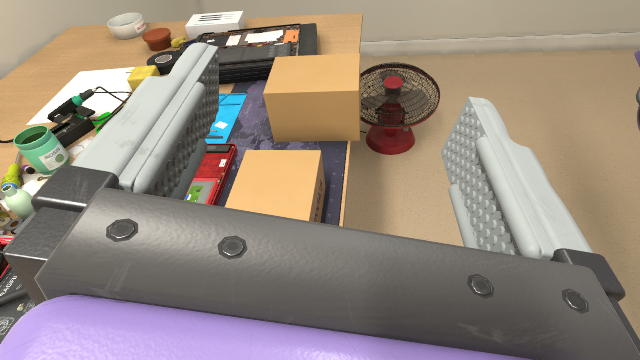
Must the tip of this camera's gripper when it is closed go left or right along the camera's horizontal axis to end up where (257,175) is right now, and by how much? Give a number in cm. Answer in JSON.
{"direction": "left", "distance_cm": 10.7}

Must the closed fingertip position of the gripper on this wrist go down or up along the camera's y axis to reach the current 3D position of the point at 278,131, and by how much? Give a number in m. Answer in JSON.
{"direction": "up", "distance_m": 0.069}

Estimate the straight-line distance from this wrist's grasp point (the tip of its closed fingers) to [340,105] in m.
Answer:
0.576

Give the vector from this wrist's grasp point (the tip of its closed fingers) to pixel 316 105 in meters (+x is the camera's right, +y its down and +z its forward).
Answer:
(-0.014, -0.112, 0.569)

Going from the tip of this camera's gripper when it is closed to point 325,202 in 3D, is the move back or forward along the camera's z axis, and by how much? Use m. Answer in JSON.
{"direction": "forward", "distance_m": 0.514}

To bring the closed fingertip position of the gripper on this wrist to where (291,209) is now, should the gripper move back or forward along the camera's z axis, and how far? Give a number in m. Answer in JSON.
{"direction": "forward", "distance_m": 0.392}

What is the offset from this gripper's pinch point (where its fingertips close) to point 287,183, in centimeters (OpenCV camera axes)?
(-5.8, 3.6, 42.9)

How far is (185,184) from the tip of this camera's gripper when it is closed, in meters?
0.068

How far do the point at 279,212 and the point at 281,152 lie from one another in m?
0.131

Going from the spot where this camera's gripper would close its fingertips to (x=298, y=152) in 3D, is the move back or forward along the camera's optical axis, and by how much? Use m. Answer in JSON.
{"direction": "forward", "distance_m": 0.478}

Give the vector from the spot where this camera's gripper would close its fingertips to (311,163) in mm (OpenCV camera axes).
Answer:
(-21, 4, 456)

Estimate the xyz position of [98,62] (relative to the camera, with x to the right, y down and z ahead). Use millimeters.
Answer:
(-674, -357, 1146)

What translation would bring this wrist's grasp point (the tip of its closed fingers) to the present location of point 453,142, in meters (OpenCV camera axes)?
(0.046, 0.016, 0.001)

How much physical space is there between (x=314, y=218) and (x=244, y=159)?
160 mm

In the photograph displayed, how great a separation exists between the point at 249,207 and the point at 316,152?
0.486ft

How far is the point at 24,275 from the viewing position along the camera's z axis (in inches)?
2.71

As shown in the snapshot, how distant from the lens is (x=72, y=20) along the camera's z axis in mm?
1422

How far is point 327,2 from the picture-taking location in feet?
7.615

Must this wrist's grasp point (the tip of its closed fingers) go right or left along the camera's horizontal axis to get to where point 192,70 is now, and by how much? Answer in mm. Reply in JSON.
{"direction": "left", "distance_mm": 49}

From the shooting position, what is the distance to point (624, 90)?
2.017m
